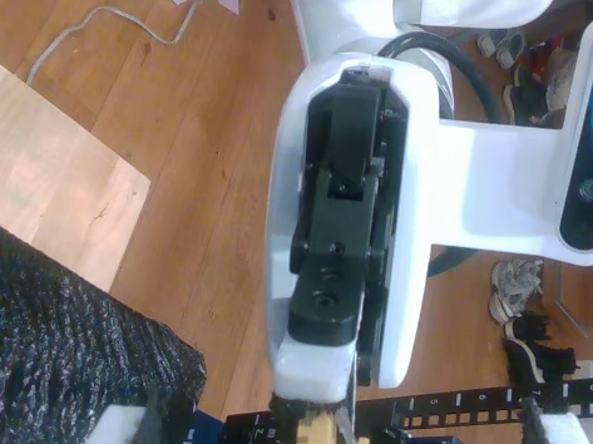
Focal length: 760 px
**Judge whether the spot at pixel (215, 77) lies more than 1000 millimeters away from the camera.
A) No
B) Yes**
B) Yes

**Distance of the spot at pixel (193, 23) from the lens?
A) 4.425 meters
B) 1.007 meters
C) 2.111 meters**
C) 2.111 meters

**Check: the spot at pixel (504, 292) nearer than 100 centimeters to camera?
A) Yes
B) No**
B) No

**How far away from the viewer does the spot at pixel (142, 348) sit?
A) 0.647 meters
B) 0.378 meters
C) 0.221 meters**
A) 0.647 meters

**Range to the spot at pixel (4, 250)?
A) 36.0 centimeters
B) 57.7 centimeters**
B) 57.7 centimeters

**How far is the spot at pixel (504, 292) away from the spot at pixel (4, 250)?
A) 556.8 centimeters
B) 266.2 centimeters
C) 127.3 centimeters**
B) 266.2 centimeters

